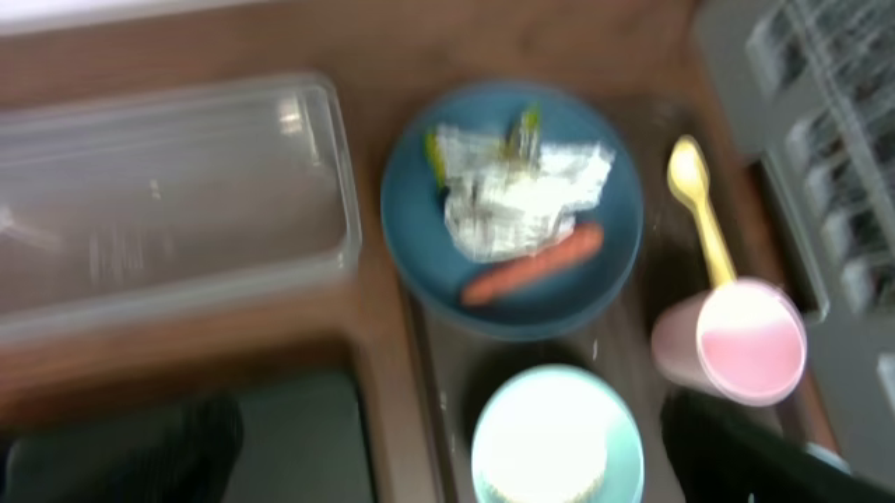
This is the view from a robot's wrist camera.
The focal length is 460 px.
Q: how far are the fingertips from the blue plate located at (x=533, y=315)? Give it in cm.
around 25.8 cm
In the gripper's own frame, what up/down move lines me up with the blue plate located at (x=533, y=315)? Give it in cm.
down 12.3 cm
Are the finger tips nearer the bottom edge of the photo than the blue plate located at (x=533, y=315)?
yes
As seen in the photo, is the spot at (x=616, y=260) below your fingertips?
no
